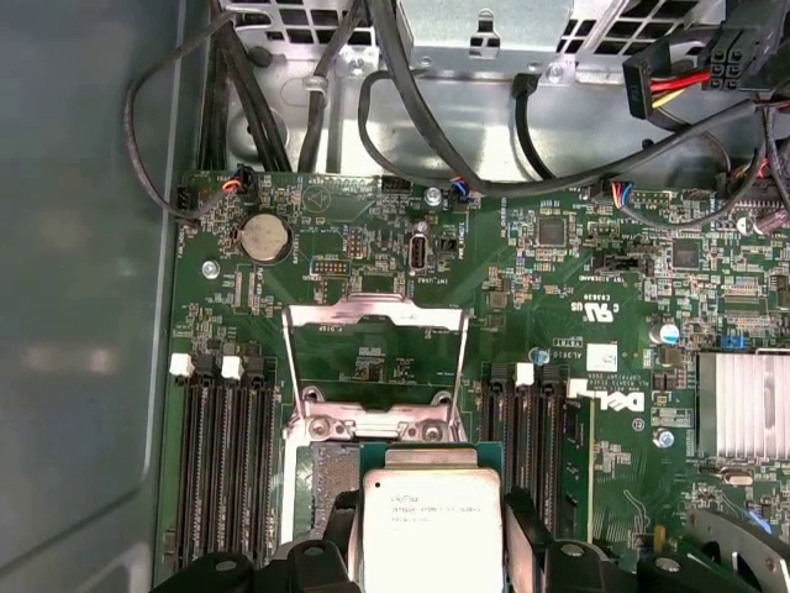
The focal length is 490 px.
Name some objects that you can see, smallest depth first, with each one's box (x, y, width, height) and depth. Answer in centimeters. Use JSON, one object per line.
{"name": "black cable", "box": [368, 0, 389, 198], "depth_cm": 14.0}
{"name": "black cable", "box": [648, 107, 84, 66], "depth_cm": 19.4}
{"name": "silver heat sink", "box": [699, 353, 91, 107], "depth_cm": 19.4}
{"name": "black memory slot", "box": [251, 372, 23, 195], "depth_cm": 19.5}
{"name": "metal CPU socket bracket", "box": [280, 294, 189, 248], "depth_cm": 19.7}
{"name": "black cable", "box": [762, 107, 28, 105], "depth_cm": 19.8}
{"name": "black cable", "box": [620, 136, 147, 95], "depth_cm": 20.1}
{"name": "black memory slot", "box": [175, 377, 25, 193], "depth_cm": 20.1}
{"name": "black memory slot", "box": [505, 385, 23, 107], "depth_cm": 20.1}
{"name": "black memory slot", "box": [196, 383, 20, 172], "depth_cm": 20.1}
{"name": "black memory slot", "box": [226, 387, 23, 166], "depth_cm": 20.2}
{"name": "black memory slot", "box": [215, 381, 22, 170], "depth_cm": 20.2}
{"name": "green motherboard", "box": [157, 174, 633, 407], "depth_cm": 20.7}
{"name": "black cable", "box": [512, 74, 43, 106], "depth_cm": 21.9}
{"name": "black cable", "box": [211, 1, 80, 171], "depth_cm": 22.2}
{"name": "black cable", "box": [297, 0, 67, 172], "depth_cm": 22.9}

